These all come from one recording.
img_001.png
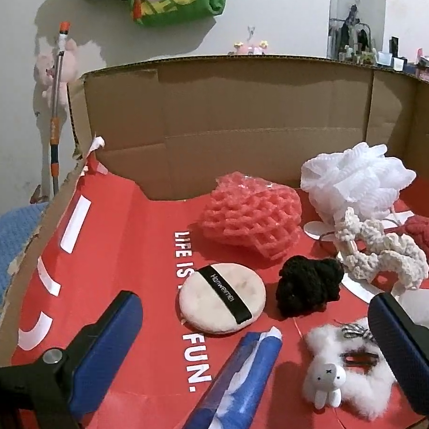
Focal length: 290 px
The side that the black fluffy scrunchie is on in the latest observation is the right.
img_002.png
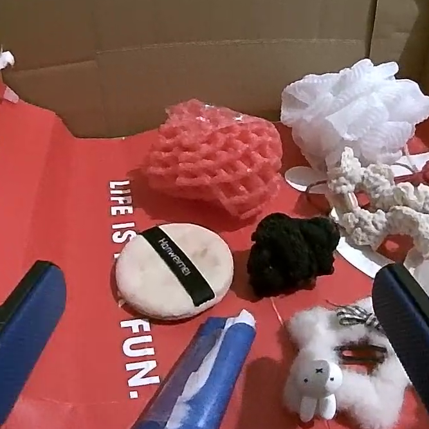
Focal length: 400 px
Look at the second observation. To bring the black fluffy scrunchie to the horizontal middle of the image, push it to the left.
